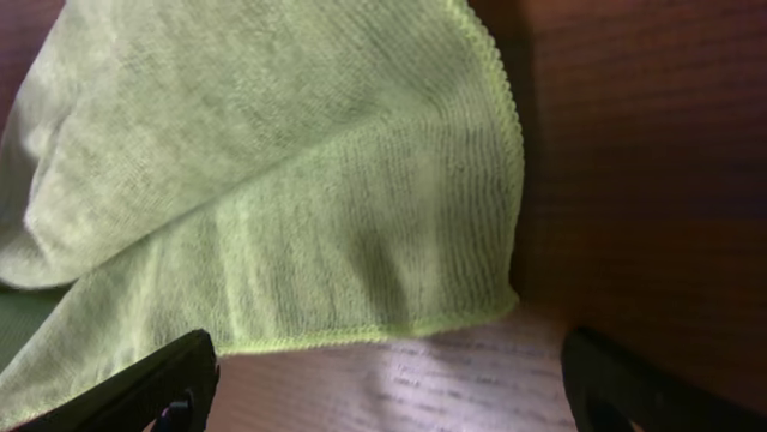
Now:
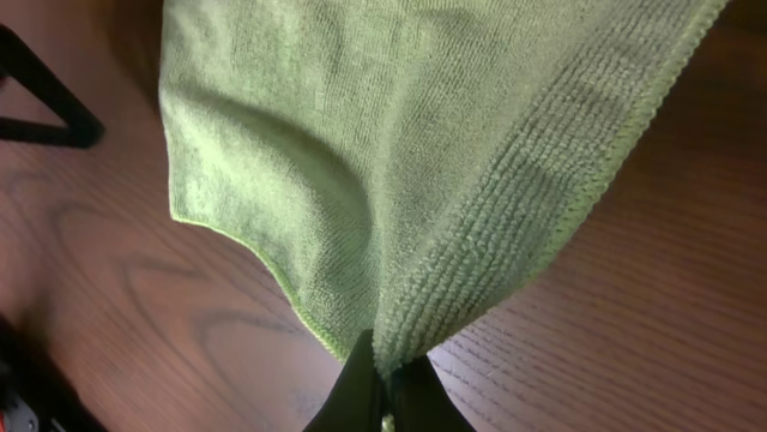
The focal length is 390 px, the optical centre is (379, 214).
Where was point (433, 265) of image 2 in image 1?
moved
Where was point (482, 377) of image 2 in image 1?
out of view
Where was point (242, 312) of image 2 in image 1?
out of view
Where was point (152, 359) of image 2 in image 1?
out of view
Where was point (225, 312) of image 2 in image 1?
out of view
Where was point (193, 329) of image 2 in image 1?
out of view
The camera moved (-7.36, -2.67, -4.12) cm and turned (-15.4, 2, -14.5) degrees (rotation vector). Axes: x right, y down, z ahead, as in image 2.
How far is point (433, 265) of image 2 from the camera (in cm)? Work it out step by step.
Same point in image 1: it moved, so can't triangulate
Depth ≈ 8.6 cm
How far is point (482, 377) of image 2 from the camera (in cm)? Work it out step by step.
Same point in image 1: out of view, so can't triangulate
Depth ≈ 18.3 cm
